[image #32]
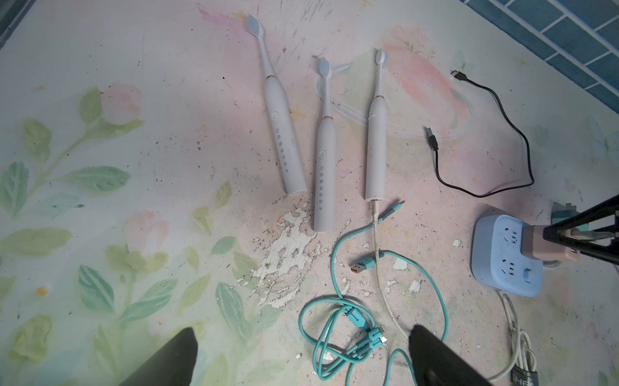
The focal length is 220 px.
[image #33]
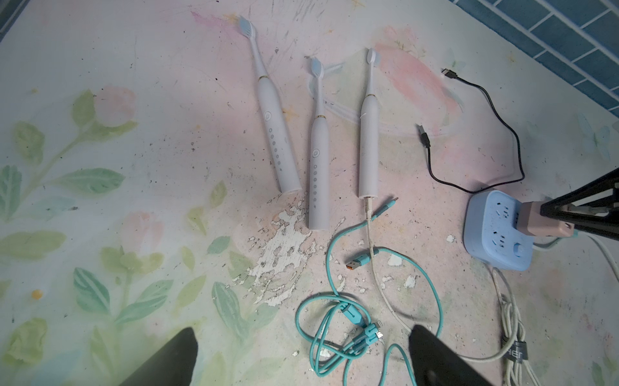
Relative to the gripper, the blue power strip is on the right.
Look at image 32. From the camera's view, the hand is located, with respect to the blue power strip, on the left.
